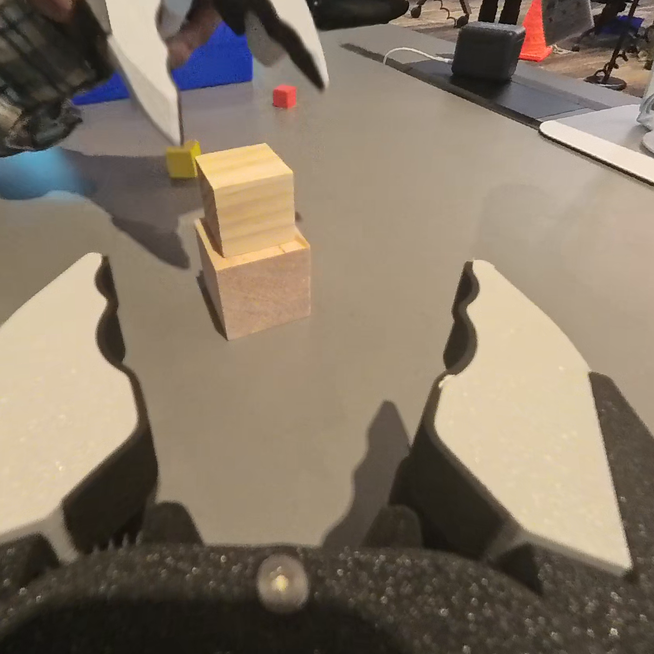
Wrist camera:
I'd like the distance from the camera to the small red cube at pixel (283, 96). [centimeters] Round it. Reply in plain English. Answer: The small red cube at pixel (283, 96) appears at a camera distance of 49cm.
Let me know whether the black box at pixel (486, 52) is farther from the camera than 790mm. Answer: no
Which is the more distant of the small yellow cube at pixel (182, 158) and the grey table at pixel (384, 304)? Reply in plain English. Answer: Comparing the small yellow cube at pixel (182, 158) with the grey table at pixel (384, 304), the object at greater depth is the small yellow cube.
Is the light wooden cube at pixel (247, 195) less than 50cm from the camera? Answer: yes
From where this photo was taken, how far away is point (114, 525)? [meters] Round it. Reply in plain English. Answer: Point (114, 525) appears at a camera distance of 0.07m.
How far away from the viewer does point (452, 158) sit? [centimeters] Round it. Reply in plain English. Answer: The estimated depth of point (452, 158) from the camera is 41cm.
